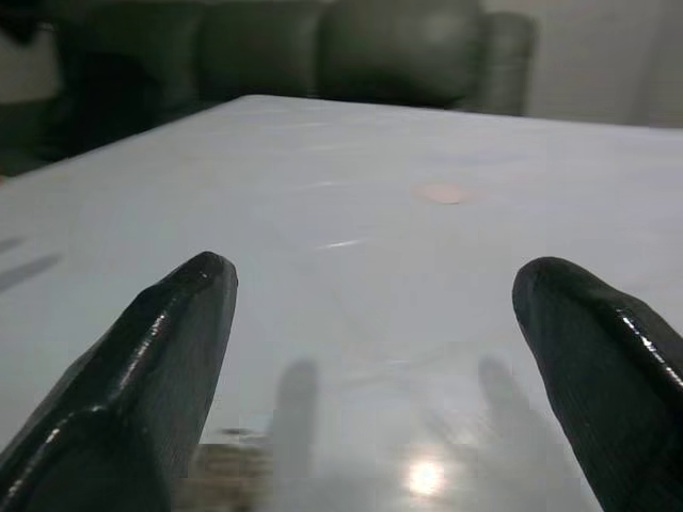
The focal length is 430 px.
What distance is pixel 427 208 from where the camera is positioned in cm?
33.8

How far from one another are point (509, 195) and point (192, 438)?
0.340 metres

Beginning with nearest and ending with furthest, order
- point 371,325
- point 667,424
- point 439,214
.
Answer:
1. point 667,424
2. point 371,325
3. point 439,214

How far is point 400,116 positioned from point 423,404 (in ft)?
2.350

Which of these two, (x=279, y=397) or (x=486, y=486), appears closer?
(x=486, y=486)

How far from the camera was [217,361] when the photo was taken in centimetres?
8.9

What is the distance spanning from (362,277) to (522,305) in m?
0.150

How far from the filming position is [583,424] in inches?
2.99

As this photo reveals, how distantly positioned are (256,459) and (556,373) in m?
0.103

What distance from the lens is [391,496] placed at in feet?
0.446

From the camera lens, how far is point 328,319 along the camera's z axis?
0.700ft

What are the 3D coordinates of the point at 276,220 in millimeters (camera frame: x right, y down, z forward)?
(-47, -21, 314)

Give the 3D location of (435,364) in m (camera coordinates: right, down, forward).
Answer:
(0.040, 0.049, 0.186)

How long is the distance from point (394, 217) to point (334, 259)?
0.079 metres

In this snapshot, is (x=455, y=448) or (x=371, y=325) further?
(x=371, y=325)

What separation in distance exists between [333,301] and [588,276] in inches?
6.04

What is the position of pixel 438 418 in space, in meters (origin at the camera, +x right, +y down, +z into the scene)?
(0.036, 0.063, 0.162)

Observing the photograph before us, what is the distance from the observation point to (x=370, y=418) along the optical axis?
162 mm

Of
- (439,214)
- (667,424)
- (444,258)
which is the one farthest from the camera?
(439,214)

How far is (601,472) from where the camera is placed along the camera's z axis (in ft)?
0.233

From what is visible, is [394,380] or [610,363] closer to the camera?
[610,363]

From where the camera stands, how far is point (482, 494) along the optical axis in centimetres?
13.6

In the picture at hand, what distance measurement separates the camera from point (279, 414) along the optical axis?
162mm
